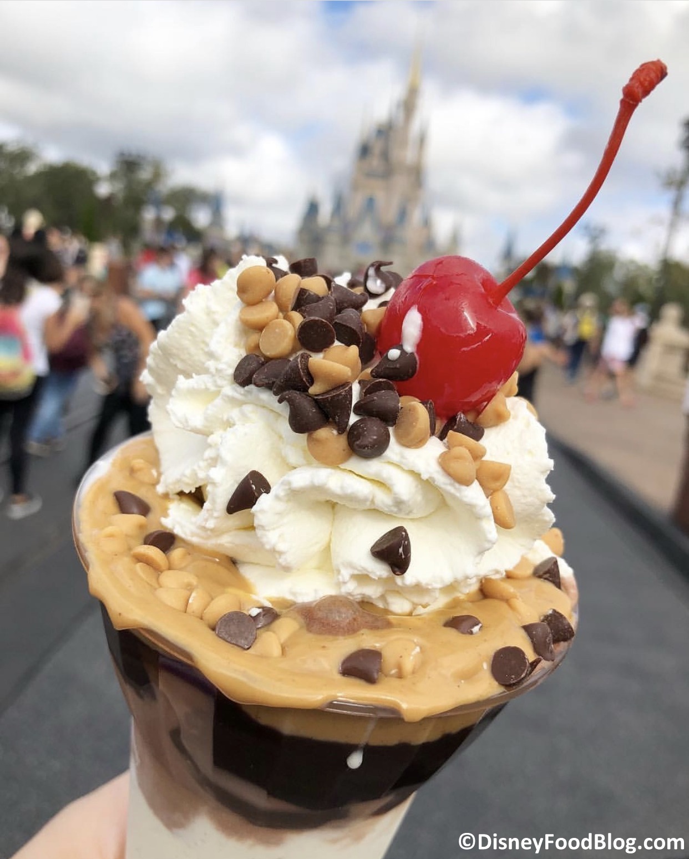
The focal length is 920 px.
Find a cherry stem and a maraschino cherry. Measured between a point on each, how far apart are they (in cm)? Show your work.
Cherry stem: pixel (611, 150), depth ≈ 14.1 cm
Maraschino cherry: pixel (480, 303), depth ≈ 15.4 cm
Difference in the image plane ≈ 2.8 cm
Depth difference = 15.4 − 14.1 = 1.3 cm
Total distance = √(difference in the image plane² + depth difference²) = √(2.8² + 1.3²) = 3.1 cm
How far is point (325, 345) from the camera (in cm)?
15.3
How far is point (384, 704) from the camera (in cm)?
13.0
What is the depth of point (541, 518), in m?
0.160
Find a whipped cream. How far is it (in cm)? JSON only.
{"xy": [315, 493], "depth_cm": 14.7}
